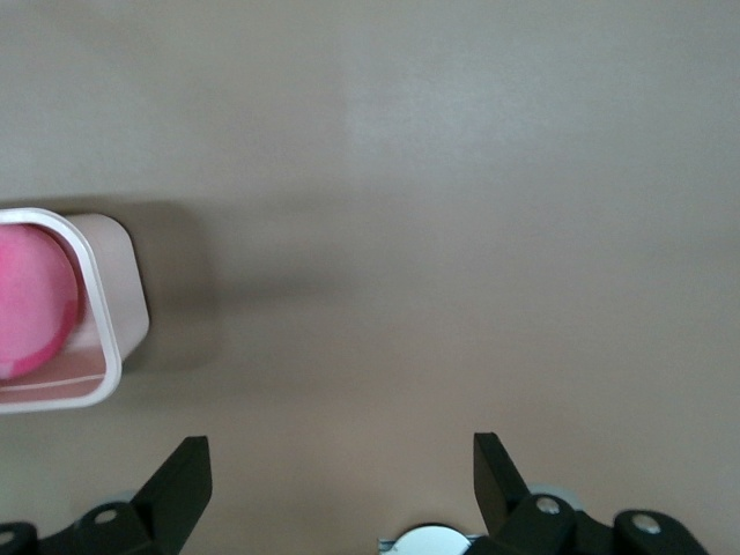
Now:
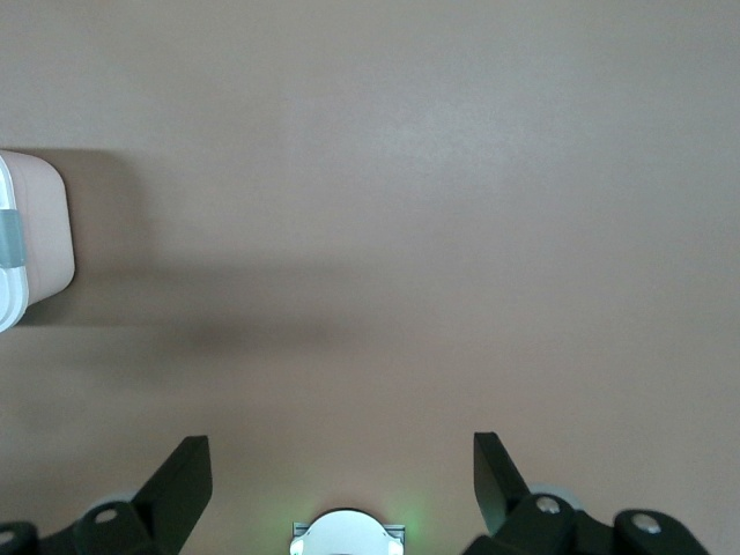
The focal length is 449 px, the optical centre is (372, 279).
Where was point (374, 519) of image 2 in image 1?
[456, 532]
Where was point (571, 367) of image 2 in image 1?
[653, 376]
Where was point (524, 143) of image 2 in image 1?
[603, 156]
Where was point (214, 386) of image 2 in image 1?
[294, 419]
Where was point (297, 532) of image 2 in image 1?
[383, 547]
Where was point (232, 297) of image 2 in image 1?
[307, 334]
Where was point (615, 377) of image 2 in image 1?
[698, 383]
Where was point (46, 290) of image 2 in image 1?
[129, 348]
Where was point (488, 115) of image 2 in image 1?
[564, 129]
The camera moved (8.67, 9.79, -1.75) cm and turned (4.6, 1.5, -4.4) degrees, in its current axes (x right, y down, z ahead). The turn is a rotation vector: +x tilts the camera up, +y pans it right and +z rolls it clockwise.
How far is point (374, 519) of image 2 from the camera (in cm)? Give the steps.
In image 1: (456, 532)
Lens distortion: small
Without the rotation = (456, 532) rotated by (-4.6, -1.5, 4.4) degrees = (426, 586)
Parallax in y = 586 - 519 = 67 px
Pixels from centre = 586 - 279 = 307 px
Depth = (focal length × move down - pixels from centre × move ahead) / parallax = (449 × 9.79 - 307 × (-1.75)) / 67 = (4395.71 - (-537.25)) / 67 = 4932.96 / 67 = 73.6 cm
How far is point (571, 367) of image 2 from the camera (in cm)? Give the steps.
In image 1: (653, 376)
Lens distortion: small
Without the rotation = (653, 376) rotated by (-4.6, -1.5, 4.4) degrees = (633, 434)
Parallax in y = 434 - 367 = 67 px
Pixels from centre = 434 - 279 = 155 px
Depth = (focal length × move down - pixels from centre × move ahead) / parallax = (449 × 9.79 - 155 × (-1.75)) / 67 = (4395.71 - (-271.25)) / 67 = 4666.96 / 67 = 69.7 cm
